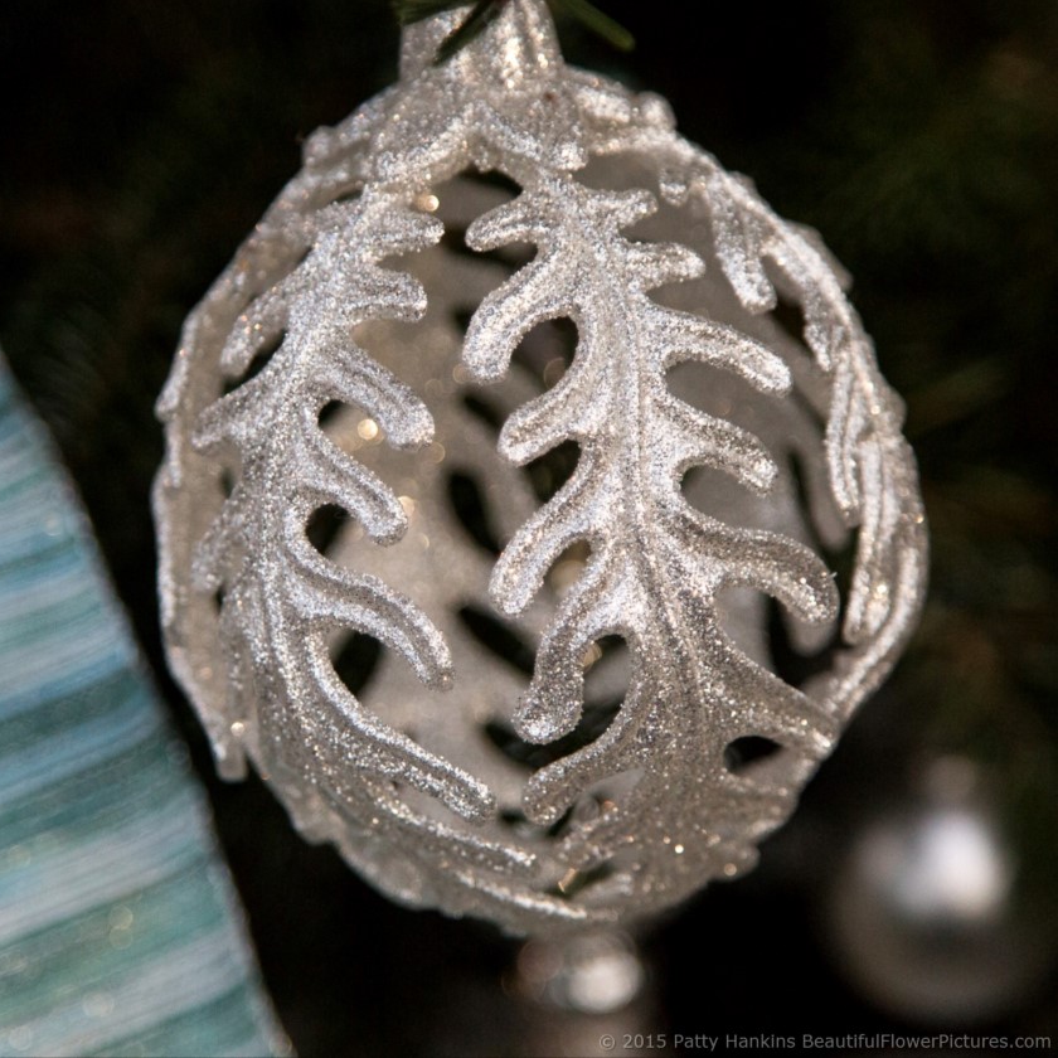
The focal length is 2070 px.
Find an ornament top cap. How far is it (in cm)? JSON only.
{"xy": [490, 48], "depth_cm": 23.0}
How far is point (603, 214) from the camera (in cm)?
22.1
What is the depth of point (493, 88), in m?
0.229
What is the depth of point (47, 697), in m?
0.275
